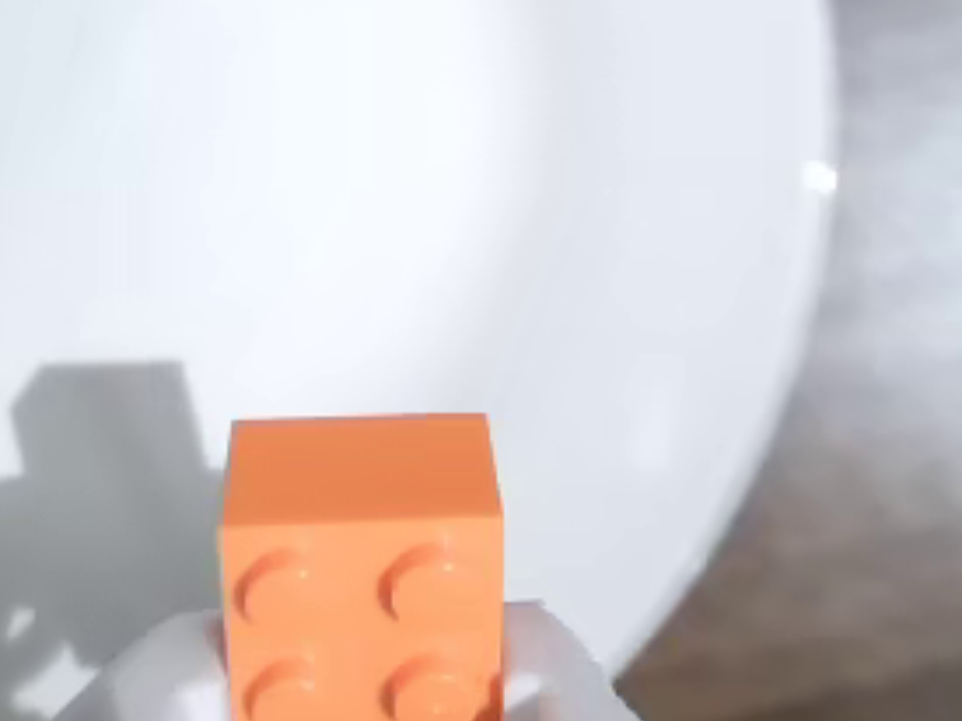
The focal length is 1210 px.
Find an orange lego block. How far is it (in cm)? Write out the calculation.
Location: (362, 544)
Edge pixels: (232, 674), (497, 666)
Size in pixels = √((497 − 232)² + (674 − 666)²) = 265 px
Real size ≈ 1.8 cm
Distance from the camera = focal length × real size / size in pixels = 1210 × 1.8 / 265 = 8.2 cm
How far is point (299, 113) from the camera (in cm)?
16.6
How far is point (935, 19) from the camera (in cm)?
15.3
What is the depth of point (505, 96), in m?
0.161
